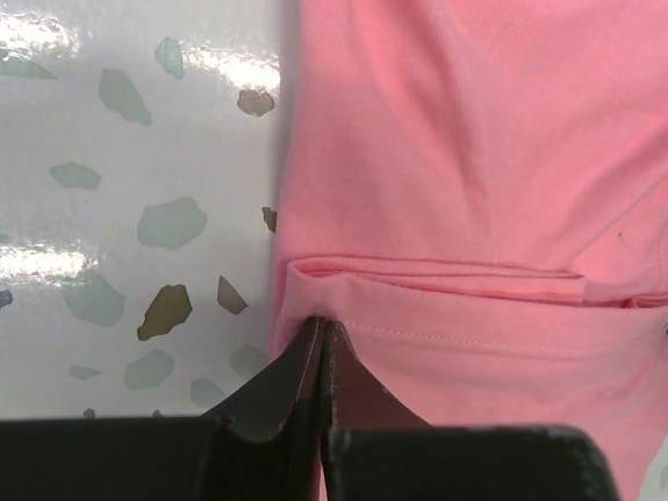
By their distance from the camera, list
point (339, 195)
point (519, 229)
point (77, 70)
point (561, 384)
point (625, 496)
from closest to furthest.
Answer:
point (77, 70) < point (339, 195) < point (519, 229) < point (561, 384) < point (625, 496)

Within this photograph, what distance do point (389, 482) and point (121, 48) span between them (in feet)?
0.41

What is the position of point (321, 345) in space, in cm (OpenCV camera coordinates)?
(-0.3, 2.4, 11.6)

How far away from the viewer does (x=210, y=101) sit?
127mm

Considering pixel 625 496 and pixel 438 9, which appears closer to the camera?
pixel 438 9

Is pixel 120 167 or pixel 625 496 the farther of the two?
pixel 625 496

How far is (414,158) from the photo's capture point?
5.69 inches

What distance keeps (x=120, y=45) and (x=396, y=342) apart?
12.1cm

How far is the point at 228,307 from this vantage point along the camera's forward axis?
145mm

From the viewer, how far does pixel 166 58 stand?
12.1 cm

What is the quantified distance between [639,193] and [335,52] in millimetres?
136

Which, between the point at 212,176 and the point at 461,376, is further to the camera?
the point at 461,376

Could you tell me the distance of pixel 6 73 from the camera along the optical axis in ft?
0.36

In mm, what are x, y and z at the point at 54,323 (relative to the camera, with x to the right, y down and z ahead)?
(-80, 21, 130)

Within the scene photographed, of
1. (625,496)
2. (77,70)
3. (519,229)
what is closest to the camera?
(77,70)

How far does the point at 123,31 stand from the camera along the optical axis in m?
0.12

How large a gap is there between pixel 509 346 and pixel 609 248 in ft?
0.20

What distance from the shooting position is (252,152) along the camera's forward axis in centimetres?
13.4

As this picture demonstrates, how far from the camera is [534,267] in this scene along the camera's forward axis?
0.17 metres

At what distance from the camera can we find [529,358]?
174 mm

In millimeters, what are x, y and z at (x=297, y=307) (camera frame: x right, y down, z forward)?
(-11, 18, 145)

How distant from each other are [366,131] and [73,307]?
0.326 feet

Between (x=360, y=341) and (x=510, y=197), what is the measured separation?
0.243 feet
